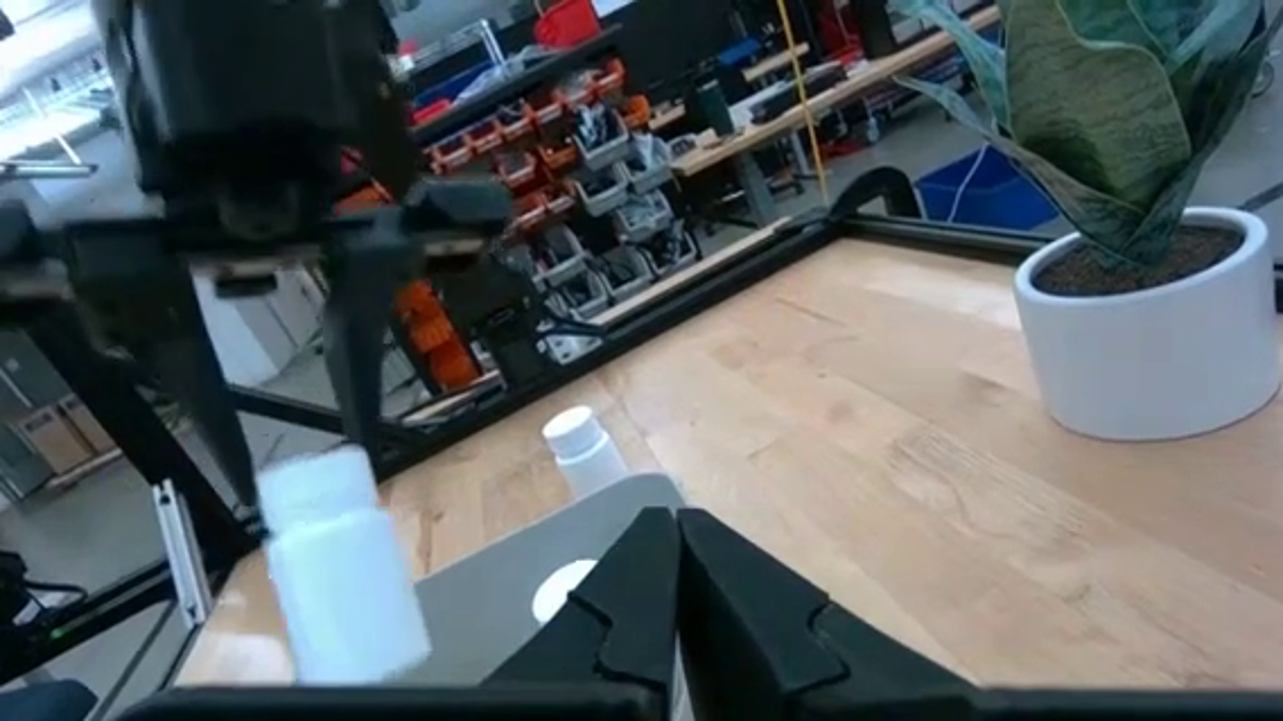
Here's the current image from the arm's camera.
Question: If the image were mirrored left to right before planning, on which side, right or left, would the plant pot located at (1153, 360) appear?
[1] left [2] right
Answer: [1] left

Question: Sliding the plant pot located at (1153, 360) straight sideways out of the frame, which way is the shorter trip, left or right?
[1] left [2] right
Answer: [2] right

Question: To get the bottle located at (335, 552) more centred, should the arm rotate the camera a bit left?
[1] no [2] yes
Answer: [2] yes

